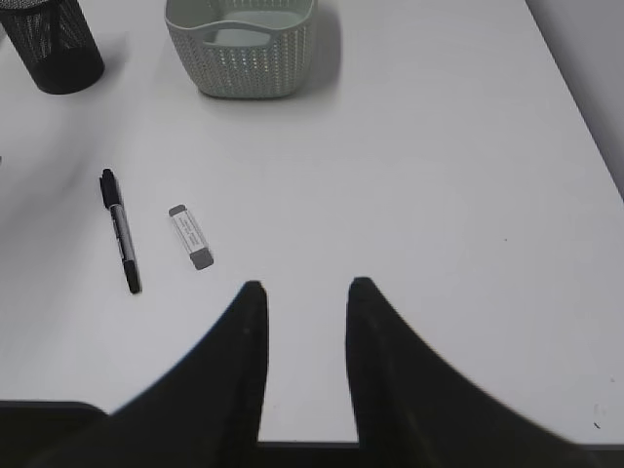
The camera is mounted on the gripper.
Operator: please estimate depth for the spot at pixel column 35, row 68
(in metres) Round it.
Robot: 0.50 metres.
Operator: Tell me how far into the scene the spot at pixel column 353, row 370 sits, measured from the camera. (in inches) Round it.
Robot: 4 inches.
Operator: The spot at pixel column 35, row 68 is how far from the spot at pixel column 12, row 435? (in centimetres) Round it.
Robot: 37 centimetres.
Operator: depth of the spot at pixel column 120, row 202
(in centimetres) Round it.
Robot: 43 centimetres.
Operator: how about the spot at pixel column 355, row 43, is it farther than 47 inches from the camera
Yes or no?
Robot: No.
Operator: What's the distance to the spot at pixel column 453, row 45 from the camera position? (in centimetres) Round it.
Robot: 56 centimetres.
